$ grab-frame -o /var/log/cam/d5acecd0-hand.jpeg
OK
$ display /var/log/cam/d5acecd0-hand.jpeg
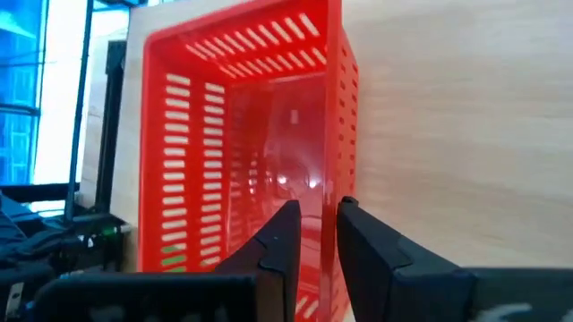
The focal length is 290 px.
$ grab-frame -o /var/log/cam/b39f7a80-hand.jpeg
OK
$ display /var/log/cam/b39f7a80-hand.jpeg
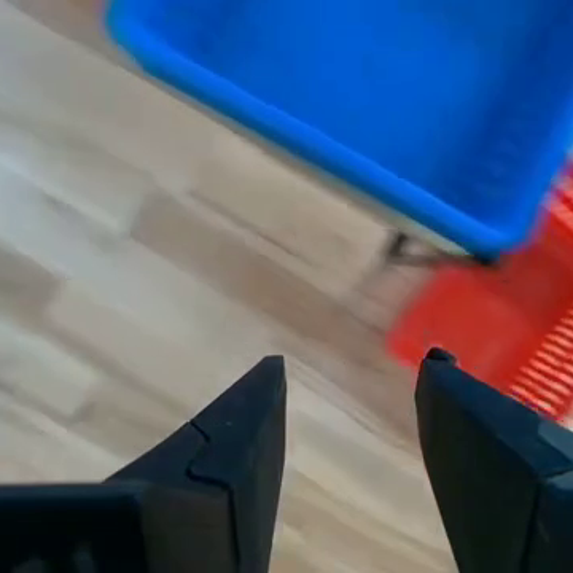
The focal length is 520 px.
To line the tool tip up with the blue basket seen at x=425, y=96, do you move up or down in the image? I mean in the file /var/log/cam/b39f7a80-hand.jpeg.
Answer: Up
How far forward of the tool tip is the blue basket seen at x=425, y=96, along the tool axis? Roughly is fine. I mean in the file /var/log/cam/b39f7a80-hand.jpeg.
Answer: 100 millimetres
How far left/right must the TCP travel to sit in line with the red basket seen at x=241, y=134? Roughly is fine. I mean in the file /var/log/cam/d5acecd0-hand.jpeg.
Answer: Left 44 millimetres
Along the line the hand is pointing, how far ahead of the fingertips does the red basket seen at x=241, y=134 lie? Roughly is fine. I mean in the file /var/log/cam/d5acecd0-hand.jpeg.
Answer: 95 millimetres
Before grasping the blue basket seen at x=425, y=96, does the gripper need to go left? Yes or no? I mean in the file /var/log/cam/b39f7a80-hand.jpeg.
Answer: No
